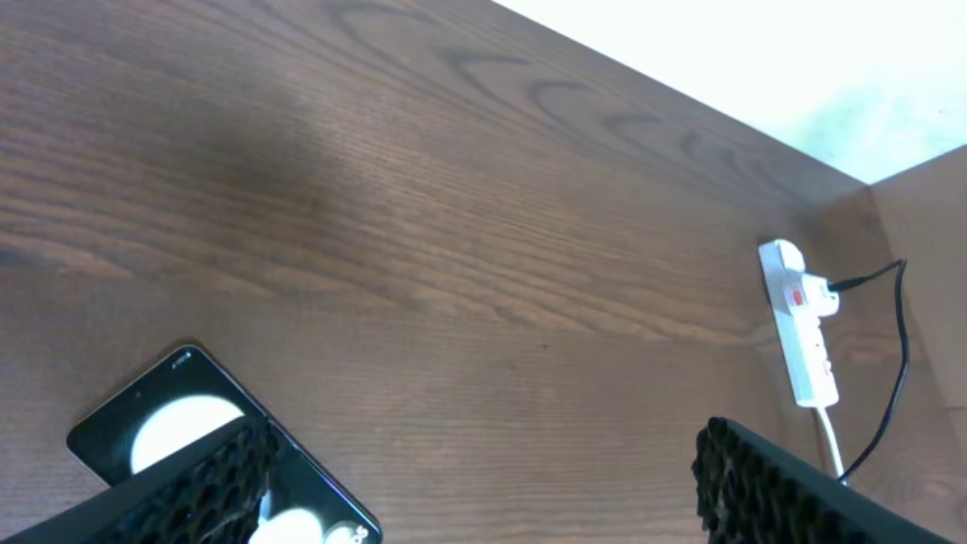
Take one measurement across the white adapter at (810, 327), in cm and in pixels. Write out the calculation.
True span ≈ 19.7 cm
Opposite edges: (790, 244), (830, 404)
Apparent span = sqrt((830 - 790)^2 + (404 - 244)^2) = 165 px
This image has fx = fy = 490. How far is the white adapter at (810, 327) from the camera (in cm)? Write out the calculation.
Depth = focal length * true span / apparent span = 490 * 19.7 / 165 = 58.5 cm
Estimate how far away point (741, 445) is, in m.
0.08
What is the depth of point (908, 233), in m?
0.85
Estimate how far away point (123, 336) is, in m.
0.26
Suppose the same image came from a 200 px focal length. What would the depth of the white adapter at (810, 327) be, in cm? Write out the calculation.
Depth = focal length * true span / apparent span = 200 * 19.7 / 165 = 23.9 cm
